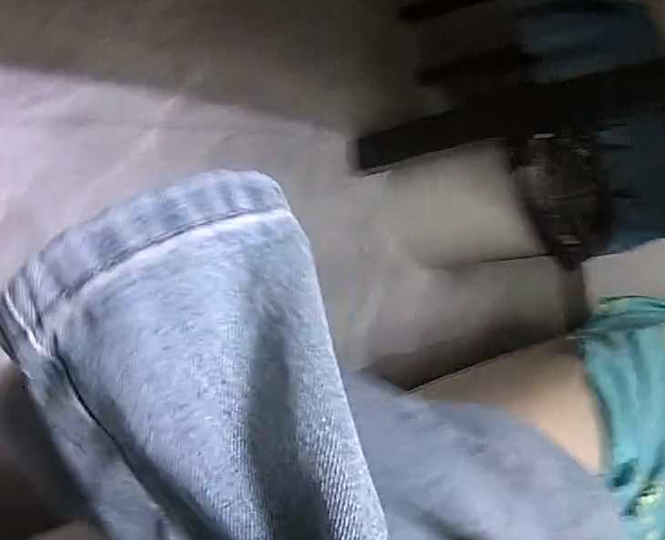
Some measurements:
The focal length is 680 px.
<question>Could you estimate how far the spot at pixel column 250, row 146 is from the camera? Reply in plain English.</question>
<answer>Its depth is about 78.0cm.</answer>
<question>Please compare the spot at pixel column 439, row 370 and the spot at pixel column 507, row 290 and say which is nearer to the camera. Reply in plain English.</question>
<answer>Going with the spot at pixel column 439, row 370.</answer>
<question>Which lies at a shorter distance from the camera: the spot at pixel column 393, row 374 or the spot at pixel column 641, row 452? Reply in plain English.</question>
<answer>The spot at pixel column 641, row 452 is closer.</answer>
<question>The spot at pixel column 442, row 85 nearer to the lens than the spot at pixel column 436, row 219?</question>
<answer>no</answer>
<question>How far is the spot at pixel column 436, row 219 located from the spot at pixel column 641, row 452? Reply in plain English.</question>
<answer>It's about 45.9cm.</answer>
